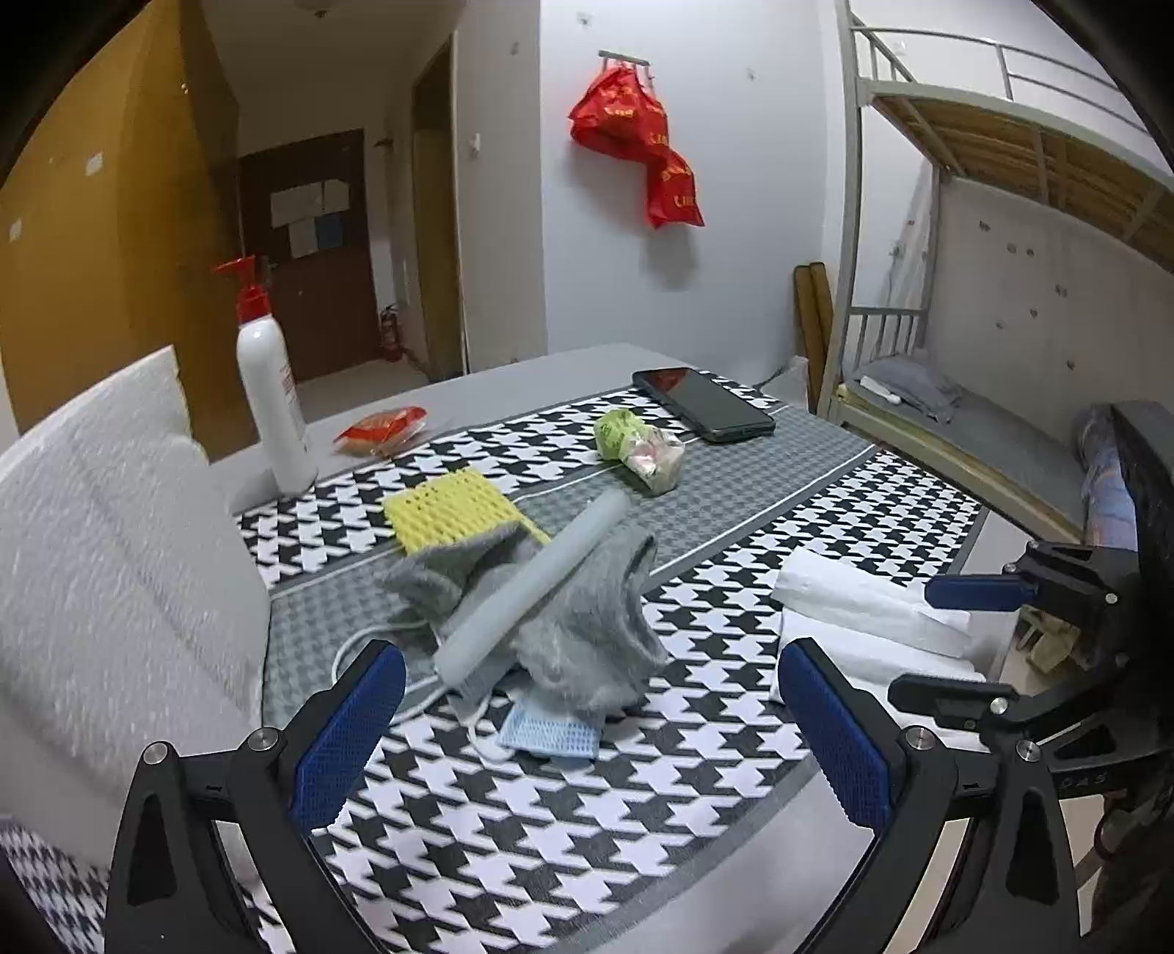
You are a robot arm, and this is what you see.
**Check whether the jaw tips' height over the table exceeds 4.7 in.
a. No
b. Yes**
a

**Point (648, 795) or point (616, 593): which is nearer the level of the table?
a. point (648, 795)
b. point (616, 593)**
a

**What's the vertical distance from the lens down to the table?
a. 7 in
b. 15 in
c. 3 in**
a

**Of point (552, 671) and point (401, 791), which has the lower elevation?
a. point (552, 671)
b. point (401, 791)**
b

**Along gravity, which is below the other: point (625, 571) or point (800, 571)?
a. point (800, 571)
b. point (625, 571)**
a

